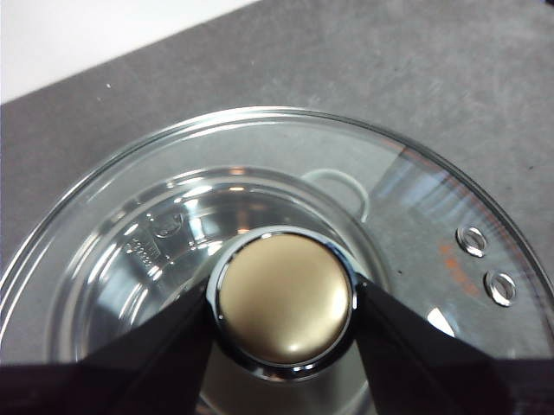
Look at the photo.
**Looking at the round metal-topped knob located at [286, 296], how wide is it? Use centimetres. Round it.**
3 centimetres.

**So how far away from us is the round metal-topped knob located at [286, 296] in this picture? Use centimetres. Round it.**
10 centimetres.

